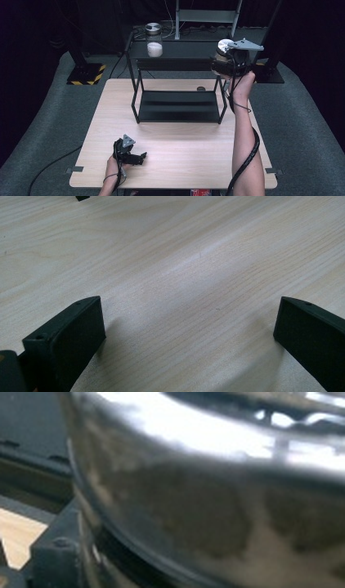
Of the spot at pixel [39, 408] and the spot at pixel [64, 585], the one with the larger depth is the spot at pixel [39, 408].
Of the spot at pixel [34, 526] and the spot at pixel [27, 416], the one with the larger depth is the spot at pixel [34, 526].
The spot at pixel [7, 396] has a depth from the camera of 24.7 cm.
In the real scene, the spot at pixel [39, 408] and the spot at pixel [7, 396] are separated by 2.4 cm, point to point.
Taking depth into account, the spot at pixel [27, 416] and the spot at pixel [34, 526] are 41.0 cm apart.
